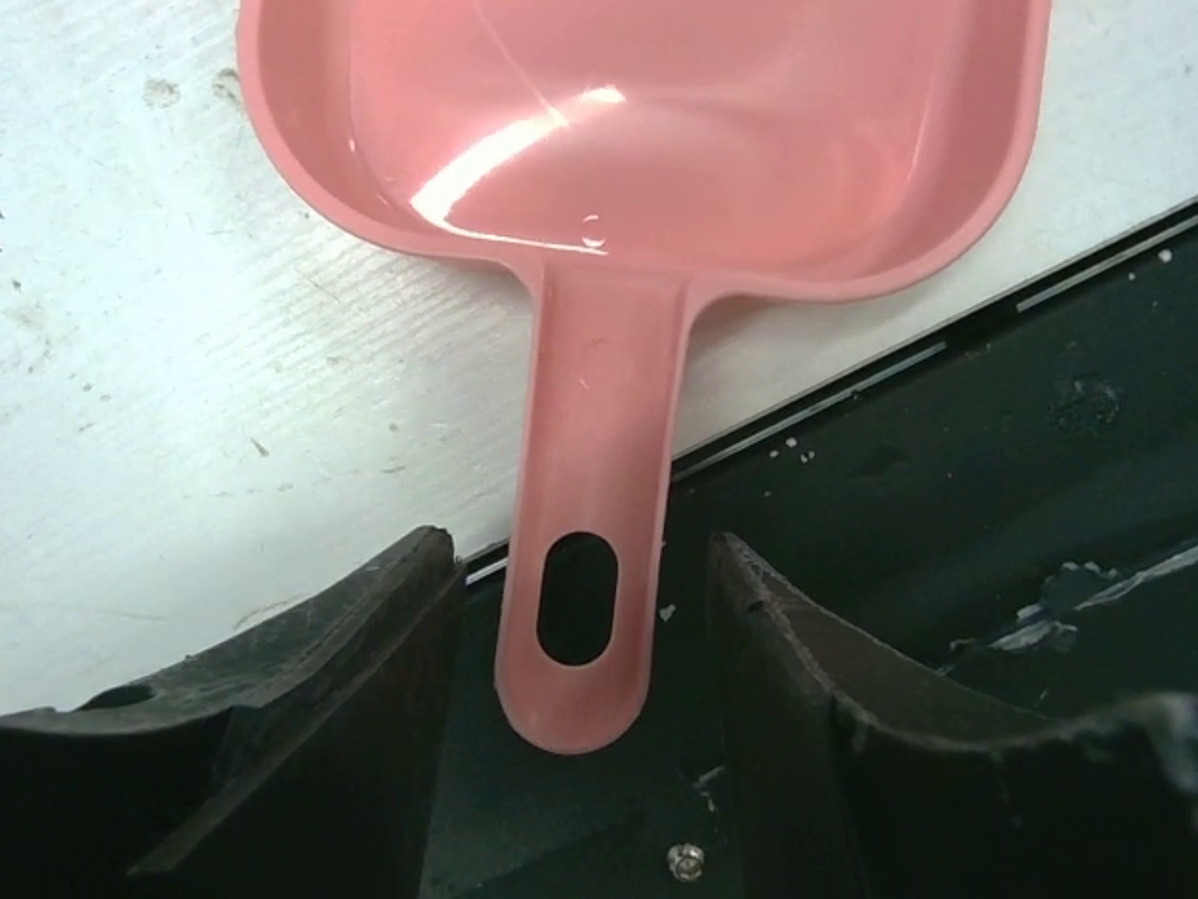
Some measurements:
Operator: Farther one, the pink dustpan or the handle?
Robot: the pink dustpan
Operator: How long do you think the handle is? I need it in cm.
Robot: 8.5 cm
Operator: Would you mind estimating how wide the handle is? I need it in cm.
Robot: 2.5 cm
